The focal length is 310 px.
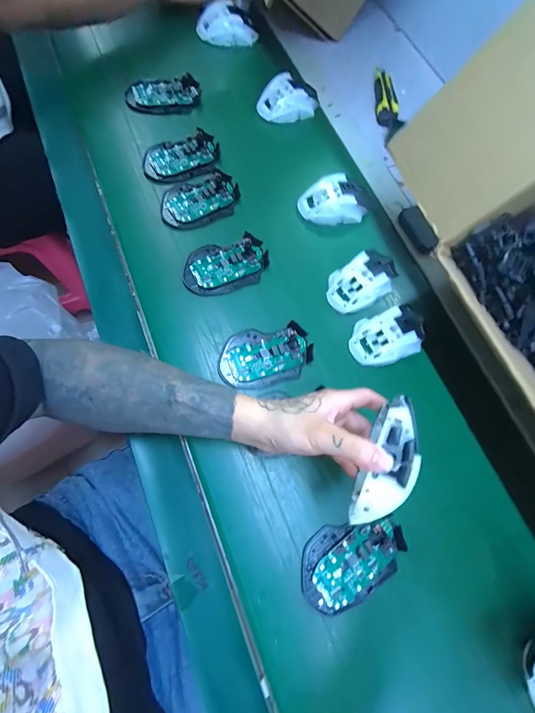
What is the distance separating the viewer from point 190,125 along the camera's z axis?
1.614 feet

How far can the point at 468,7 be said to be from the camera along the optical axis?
0.630m

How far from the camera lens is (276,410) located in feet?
0.907

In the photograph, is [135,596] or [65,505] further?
[65,505]

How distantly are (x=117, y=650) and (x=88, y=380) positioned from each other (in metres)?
0.421

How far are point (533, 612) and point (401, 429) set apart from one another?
0.994 ft

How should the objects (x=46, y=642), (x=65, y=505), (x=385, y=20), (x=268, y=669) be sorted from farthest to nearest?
1. (x=385, y=20)
2. (x=65, y=505)
3. (x=268, y=669)
4. (x=46, y=642)

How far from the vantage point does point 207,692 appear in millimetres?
366

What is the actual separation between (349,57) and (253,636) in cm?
99.1

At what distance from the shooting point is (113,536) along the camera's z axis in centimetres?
40.2

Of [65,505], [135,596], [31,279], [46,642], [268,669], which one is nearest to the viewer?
[46,642]

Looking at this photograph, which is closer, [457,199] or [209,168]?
[457,199]

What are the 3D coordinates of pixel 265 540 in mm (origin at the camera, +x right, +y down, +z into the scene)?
(-3, 194, 322)

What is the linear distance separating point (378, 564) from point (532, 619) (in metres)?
0.187

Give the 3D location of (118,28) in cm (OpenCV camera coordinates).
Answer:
(-25.9, -57.0, 53.0)

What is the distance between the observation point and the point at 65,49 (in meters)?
0.521

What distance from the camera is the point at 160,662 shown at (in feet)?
1.189

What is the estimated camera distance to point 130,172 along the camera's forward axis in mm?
458

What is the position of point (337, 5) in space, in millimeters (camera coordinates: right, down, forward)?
(132, -667, 579)

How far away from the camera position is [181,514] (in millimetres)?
322

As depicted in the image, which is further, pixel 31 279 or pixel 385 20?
pixel 385 20

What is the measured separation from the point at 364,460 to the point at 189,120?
0.566 metres

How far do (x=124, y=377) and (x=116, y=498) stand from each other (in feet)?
0.805
